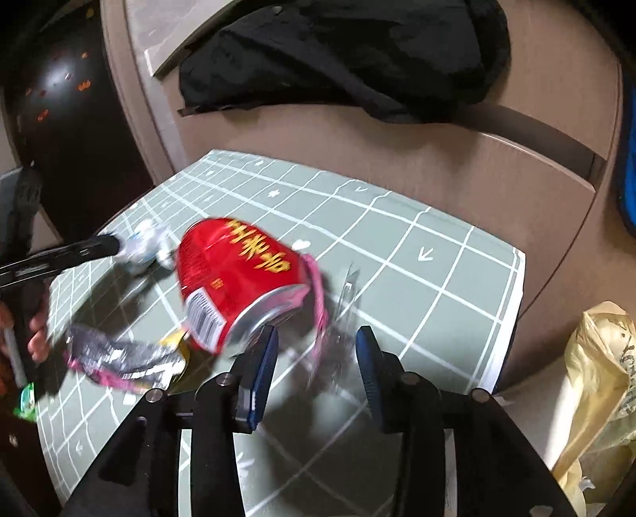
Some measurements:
camera to point (489, 242) distance pls
Answer: roughly 177 millimetres
Determine whether point (179, 202) or point (168, 189) is closer to the camera.
Answer: point (179, 202)
Say the depth of point (244, 183).
Answer: roughly 322 millimetres
Can you tell me which is farther away, point (309, 220) or point (277, 123)?
Answer: point (277, 123)
